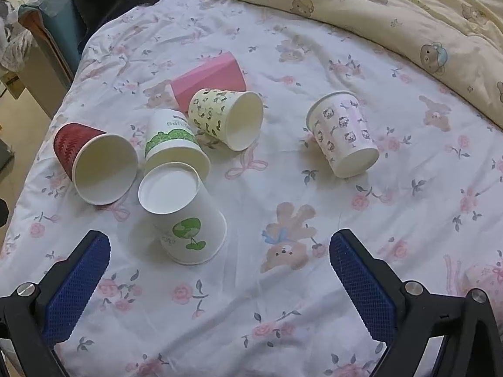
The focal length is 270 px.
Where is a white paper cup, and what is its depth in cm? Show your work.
Location: (187, 219)
Edge pixels: (157, 229), (210, 196)
Size in the image = sqrt((210 - 157)**2 + (229 - 196)**2) = 62 px
Actual size ~ 5.2 cm
Distance = focal length * actual size / size in the image = 270 * 5.2 / 62 = 22.6 cm
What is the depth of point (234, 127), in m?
0.309
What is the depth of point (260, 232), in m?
0.251
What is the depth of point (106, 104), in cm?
42.7
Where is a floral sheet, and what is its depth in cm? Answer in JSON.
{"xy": [214, 341], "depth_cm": 18.3}
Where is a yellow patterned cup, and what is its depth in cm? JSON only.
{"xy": [231, 117], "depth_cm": 29.8}
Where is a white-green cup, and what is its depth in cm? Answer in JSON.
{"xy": [170, 140], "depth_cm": 26.6}
